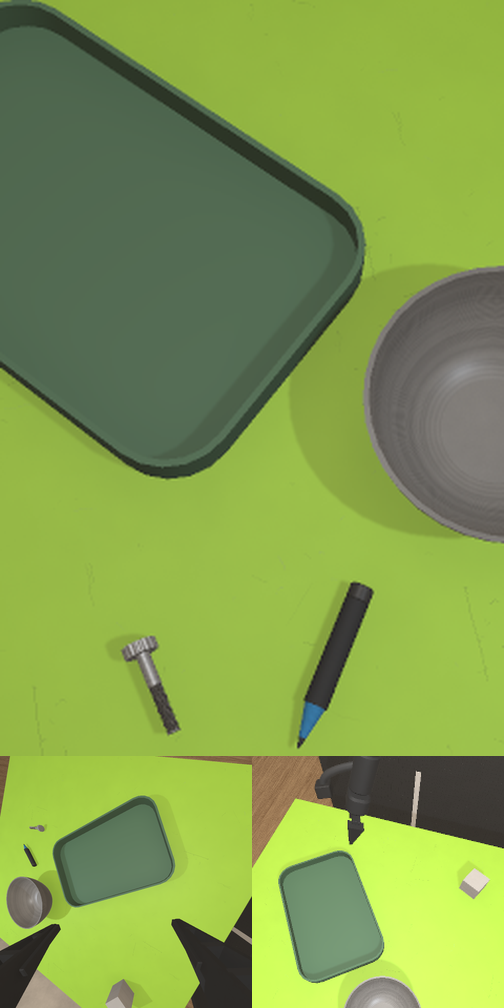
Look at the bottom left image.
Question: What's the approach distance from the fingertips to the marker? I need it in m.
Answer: 0.303 m

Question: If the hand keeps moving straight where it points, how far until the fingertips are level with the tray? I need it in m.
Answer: 0.222 m

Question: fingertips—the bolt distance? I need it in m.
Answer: 0.415 m

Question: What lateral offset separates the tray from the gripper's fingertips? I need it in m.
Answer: left: 0.019 m

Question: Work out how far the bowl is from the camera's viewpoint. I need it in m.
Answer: 0.357 m

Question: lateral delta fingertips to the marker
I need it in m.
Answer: left: 0.313 m

